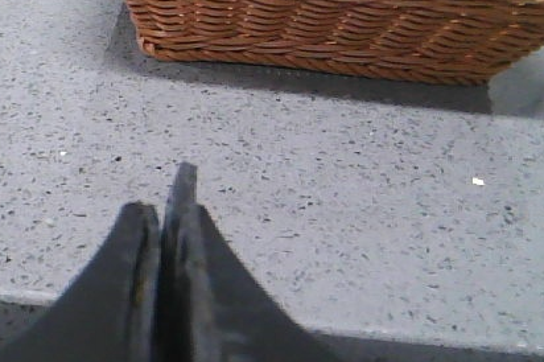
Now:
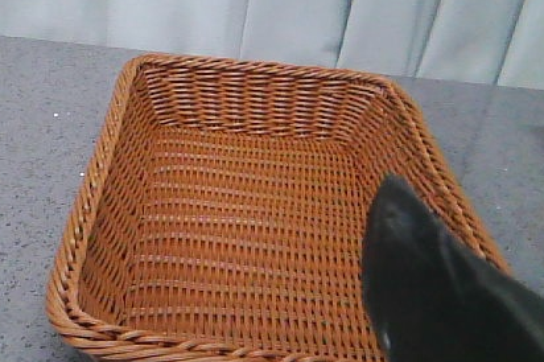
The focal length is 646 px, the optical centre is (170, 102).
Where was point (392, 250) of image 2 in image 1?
on the gripper
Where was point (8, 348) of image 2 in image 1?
[31, 26]
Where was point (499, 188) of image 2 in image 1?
out of view
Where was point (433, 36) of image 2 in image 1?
out of view
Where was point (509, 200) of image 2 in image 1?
out of view
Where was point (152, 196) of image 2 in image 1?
out of view
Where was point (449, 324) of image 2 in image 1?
on the gripper
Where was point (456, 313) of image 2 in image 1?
on the gripper
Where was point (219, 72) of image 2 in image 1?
out of view
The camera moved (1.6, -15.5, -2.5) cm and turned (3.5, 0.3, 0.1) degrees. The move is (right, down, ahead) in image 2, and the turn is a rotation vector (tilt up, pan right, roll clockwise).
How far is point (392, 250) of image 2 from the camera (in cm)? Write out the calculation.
Same point in image 1: it moves with the camera, so can't triangulate
Depth by eye ≈ 9.4 cm
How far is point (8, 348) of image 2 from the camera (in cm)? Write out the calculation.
Same point in image 1: (31, 26)
Lens distortion: small
Without the rotation = (31, 26) rotated by (-3.5, -0.3, -0.1) degrees = (28, 66)
Disparity in y = 66 − 348 = -282 px
Pixels from centre = 66 − 102 = -36 px
Depth = (focal length × move down − pixels from centre × move ahead) / disparity = (646 × (-15.5) − (-36) × (-2.5)) / (-282) = (-10013 − 90) / (-282) = -10103 / (-282) = 35.8 cm
